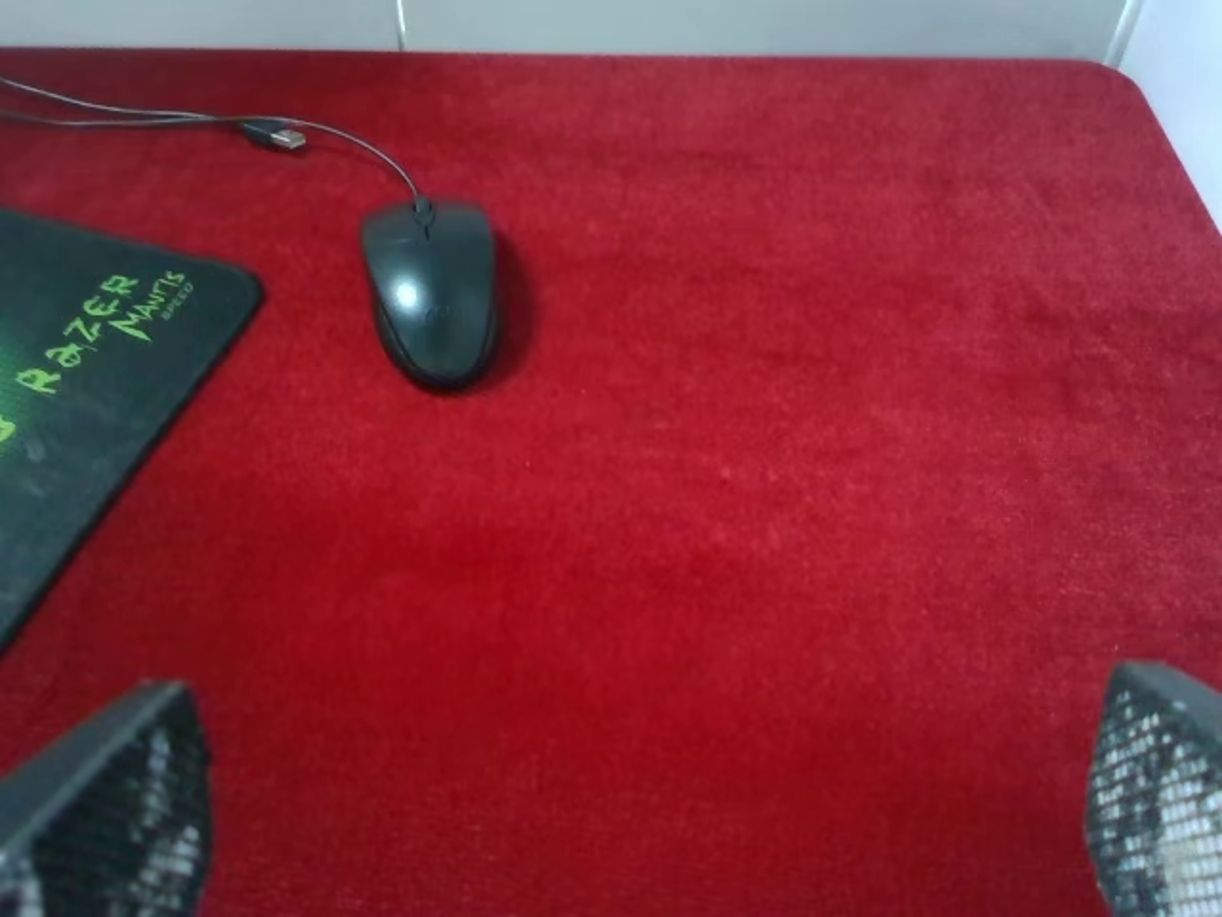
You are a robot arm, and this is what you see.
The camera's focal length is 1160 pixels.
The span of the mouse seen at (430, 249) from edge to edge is 5 centimetres.
